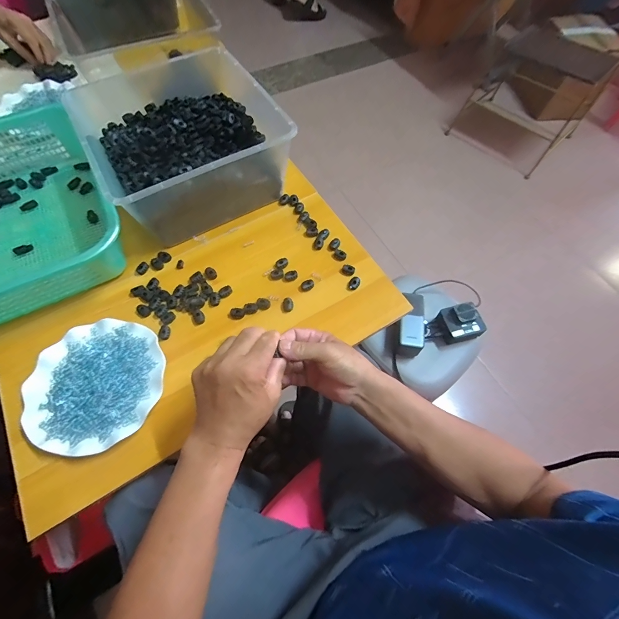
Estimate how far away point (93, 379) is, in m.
0.431
